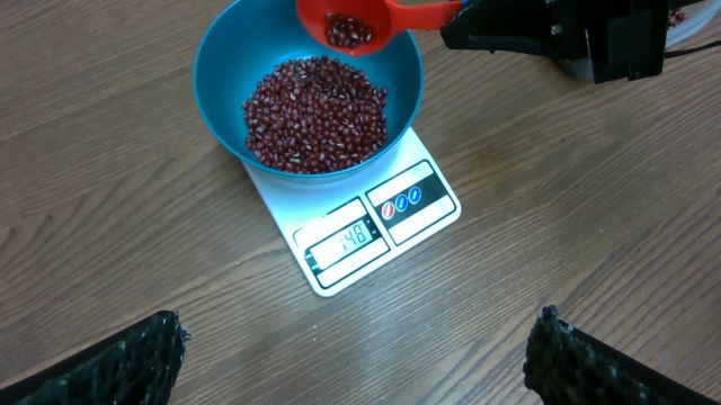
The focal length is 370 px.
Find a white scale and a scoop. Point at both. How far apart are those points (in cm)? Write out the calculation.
White scale: at (352, 221), depth ≈ 32.2 cm
Scoop: at (391, 17), depth ≈ 22.6 cm
Offset across the image ≈ 13.4 cm
Depth offset = 32.2 - 22.6 = 9.6 cm
Distance = √(offset across the image² + depth offset²) = √(13.4² + 9.6²) = 16.5 cm
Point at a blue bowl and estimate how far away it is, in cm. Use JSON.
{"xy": [256, 37], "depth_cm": 31.0}
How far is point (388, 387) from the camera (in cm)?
30.2
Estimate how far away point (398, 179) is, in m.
0.33
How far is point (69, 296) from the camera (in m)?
0.31
